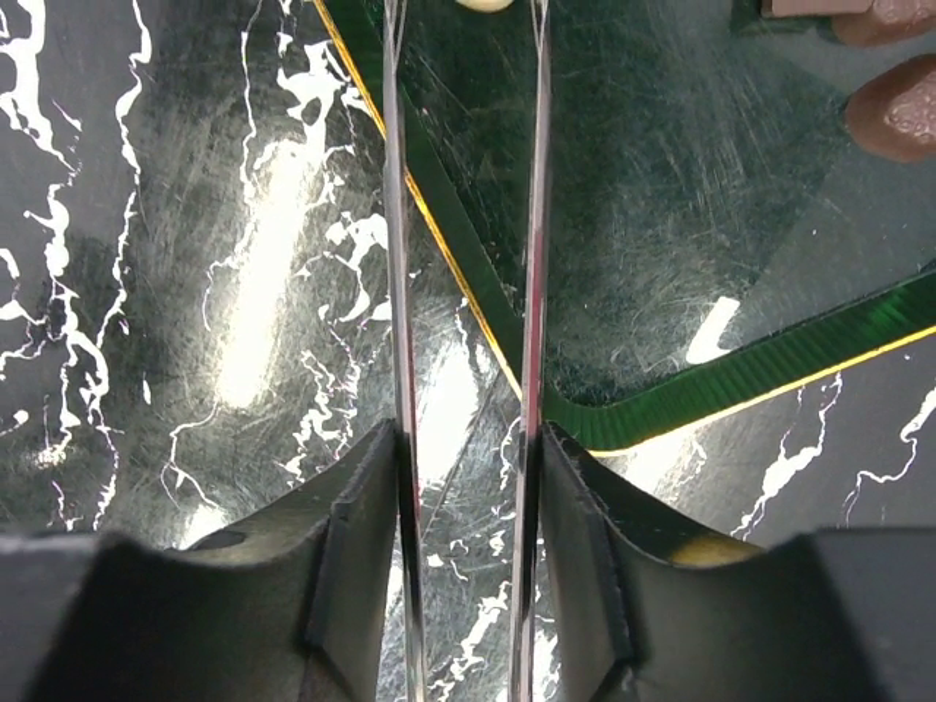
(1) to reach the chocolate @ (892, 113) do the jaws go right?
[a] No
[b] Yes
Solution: b
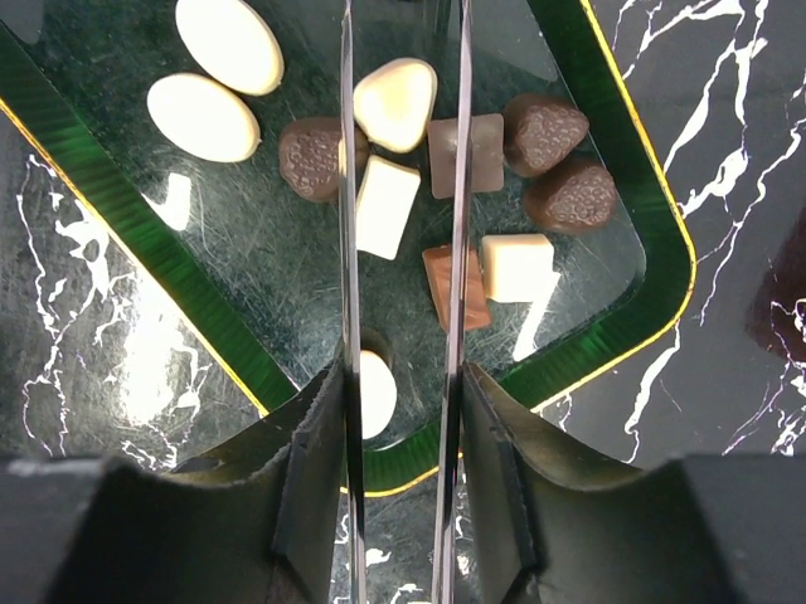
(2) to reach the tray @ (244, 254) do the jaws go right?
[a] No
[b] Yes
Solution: a
